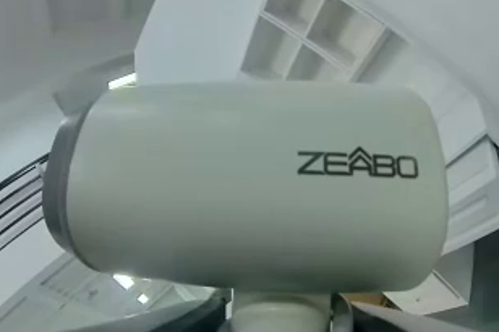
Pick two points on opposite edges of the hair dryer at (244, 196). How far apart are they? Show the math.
Real span ≈ 8.3 cm
Edge pixels: (244, 81), (244, 290)
Span in pixels = 290 − 81 = 209 px
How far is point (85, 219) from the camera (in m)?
0.078
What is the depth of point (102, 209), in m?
0.078
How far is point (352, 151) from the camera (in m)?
0.080
